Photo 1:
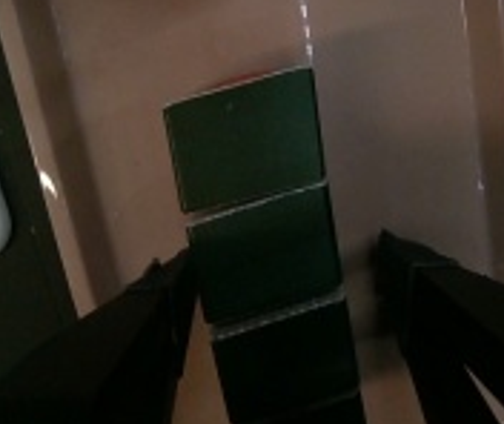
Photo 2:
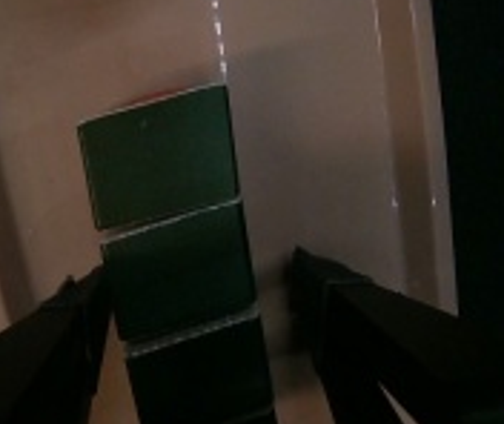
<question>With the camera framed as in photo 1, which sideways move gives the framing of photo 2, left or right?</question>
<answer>Right</answer>
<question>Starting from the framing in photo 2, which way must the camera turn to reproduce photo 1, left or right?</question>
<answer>Left</answer>
